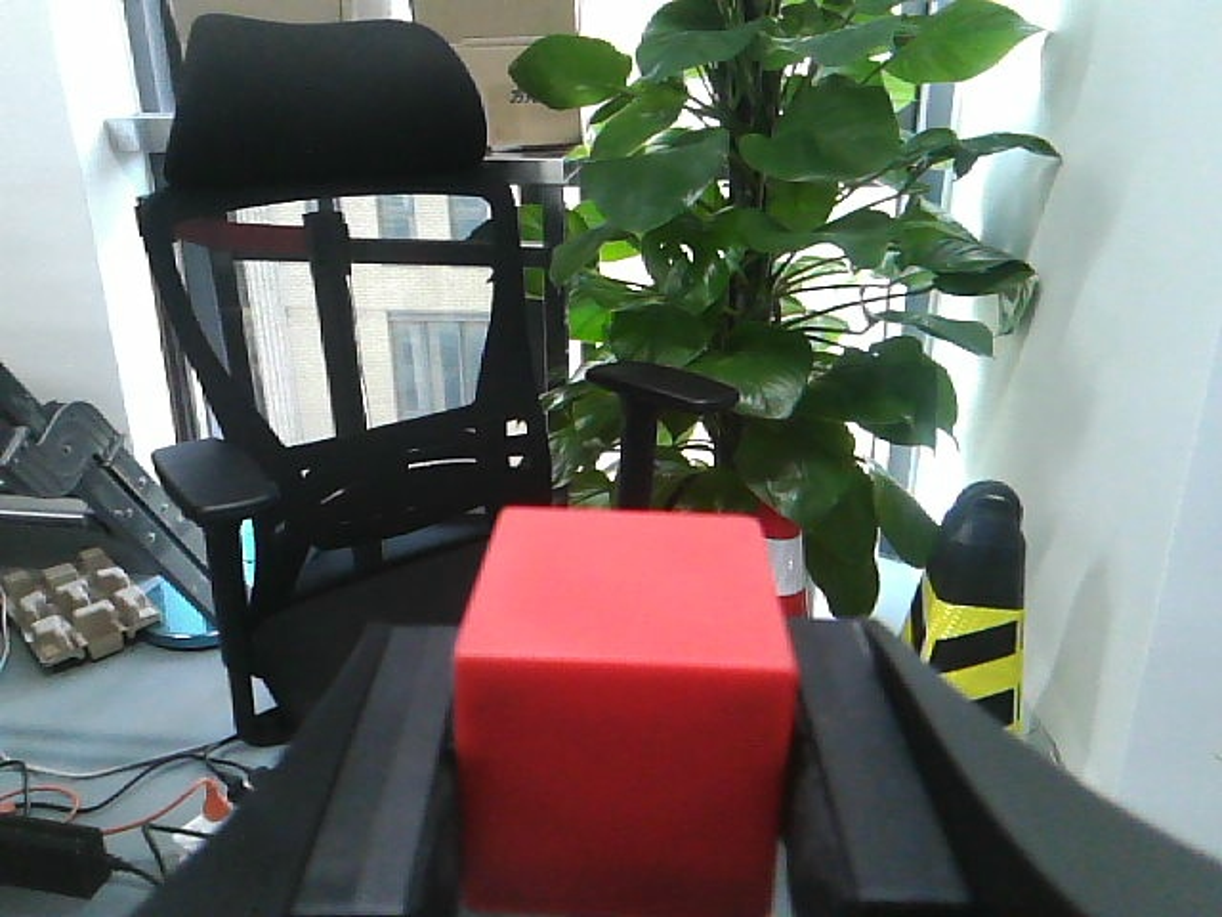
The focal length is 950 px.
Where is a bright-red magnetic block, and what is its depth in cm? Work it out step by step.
Pixel: (625, 669)
Edge pixels: (454, 707), (790, 719)
Size in the image = sqrt((790 - 454)**2 + (719 - 707)**2) = 336 px
Real size ~ 3.1 cm
Distance = focal length * real size / size in the image = 950 * 3.1 / 336 = 8.8 cm
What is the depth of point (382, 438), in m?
1.32
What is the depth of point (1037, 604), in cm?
138.9
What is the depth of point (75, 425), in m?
1.10
